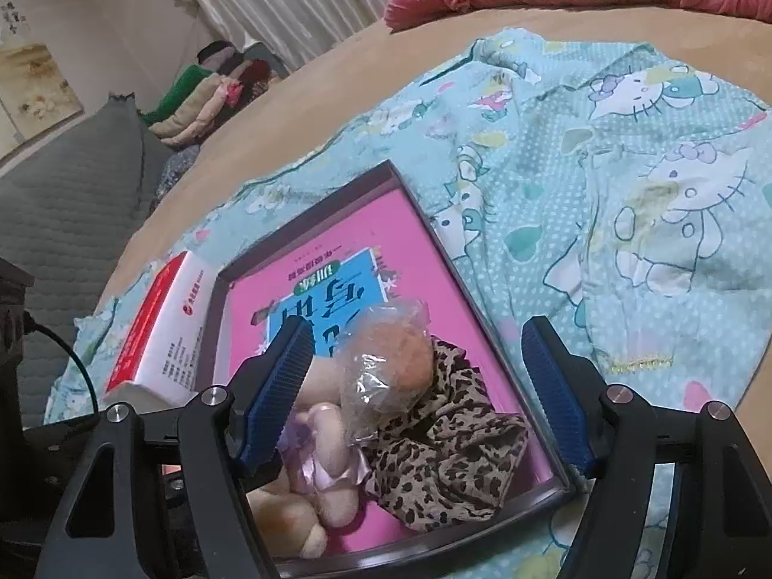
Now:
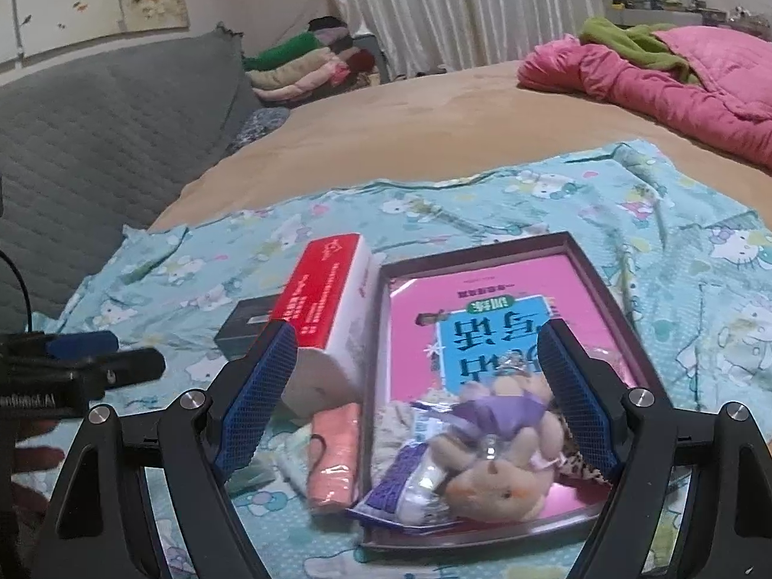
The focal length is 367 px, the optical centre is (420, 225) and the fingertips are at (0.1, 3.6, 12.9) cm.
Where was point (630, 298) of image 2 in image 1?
[462, 213]
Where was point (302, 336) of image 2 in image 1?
[121, 373]
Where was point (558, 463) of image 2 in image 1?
[354, 479]
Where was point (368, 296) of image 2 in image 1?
[199, 310]
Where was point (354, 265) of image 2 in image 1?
[175, 283]
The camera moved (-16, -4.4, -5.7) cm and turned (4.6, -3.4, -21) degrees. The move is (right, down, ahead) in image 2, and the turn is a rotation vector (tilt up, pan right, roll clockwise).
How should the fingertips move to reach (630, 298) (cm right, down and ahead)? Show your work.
Match in image 1: (462, 213)
Lens distortion: too large to triangulate
Depth by eye: about 30.6 cm
Right of the camera: about 20.2 cm
Down from the camera: about 7.0 cm
Offset = (right, down, depth) - fingertips = (20.2, 7.0, 30.6) - (0.1, 3.6, 12.9) = (20.1, 3.4, 17.7) cm
Would closing now pinch that exact spot? no
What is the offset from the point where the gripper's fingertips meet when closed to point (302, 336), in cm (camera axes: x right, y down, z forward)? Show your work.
Match in image 1: (121, 373)
Lens distortion: too large to triangulate
Depth by eye: about 26.6 cm
Right of the camera: about -9.2 cm
Down from the camera: about 8.7 cm
Offset = (right, down, depth) - fingertips = (-9.2, 8.7, 26.6) - (0.1, 3.6, 12.9) = (-9.3, 5.1, 13.7) cm
Would closing now pinch that exact spot? no
